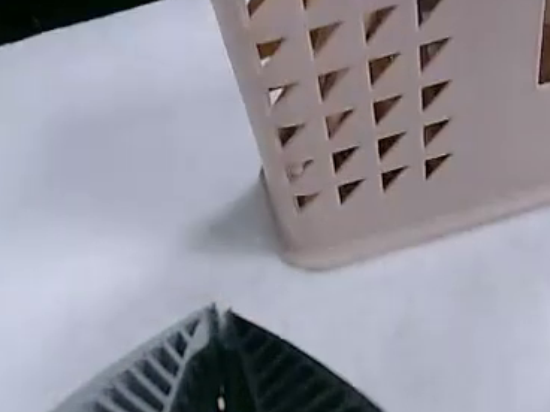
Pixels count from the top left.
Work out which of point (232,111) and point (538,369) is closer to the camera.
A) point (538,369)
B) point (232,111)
A
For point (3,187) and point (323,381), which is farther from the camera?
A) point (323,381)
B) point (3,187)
B
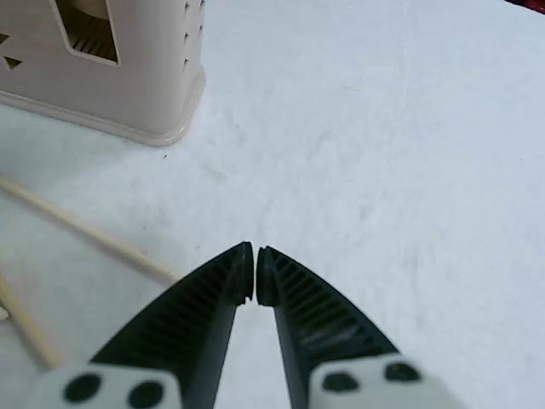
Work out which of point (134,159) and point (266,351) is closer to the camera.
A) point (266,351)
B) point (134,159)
A
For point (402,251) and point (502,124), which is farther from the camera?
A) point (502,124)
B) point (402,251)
A
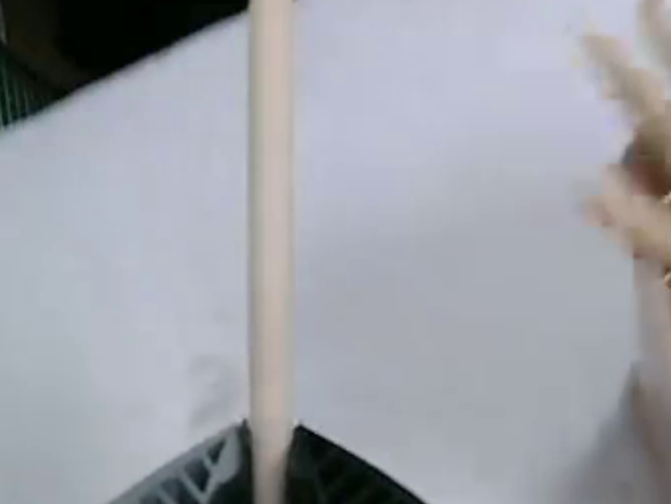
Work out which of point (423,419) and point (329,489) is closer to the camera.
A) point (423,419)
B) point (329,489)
B
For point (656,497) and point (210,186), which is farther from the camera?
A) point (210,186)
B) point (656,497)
A
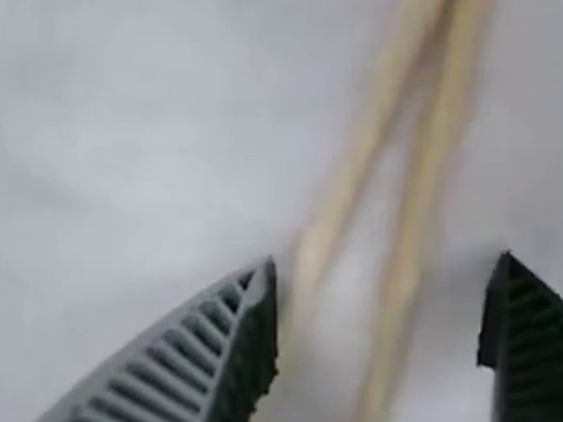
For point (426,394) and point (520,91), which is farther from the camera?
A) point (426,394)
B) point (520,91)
A
